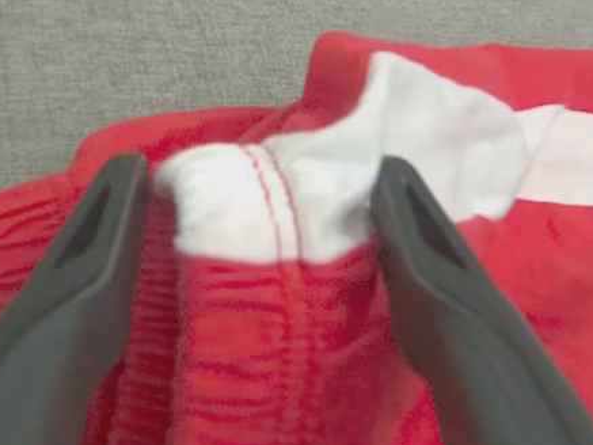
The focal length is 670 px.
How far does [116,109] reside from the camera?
161mm

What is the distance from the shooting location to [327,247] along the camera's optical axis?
0.332 ft

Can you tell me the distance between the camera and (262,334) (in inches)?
3.84

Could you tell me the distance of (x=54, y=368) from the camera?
72 mm

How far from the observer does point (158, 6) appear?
0.590 ft

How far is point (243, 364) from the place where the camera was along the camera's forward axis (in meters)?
0.097

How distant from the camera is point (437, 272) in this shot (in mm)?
85

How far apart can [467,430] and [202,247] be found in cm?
4.3

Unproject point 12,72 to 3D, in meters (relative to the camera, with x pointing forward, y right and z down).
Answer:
(0.153, -0.067, -0.035)

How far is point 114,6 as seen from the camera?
17.3 cm

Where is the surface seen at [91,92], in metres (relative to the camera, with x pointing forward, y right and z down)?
(0.160, -0.050, -0.032)

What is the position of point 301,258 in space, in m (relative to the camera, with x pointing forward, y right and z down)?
(0.100, 0.001, 0.005)

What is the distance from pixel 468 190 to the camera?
0.153 metres

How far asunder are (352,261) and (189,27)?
106 mm

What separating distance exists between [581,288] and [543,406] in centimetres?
12.7

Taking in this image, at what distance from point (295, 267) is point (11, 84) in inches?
3.64
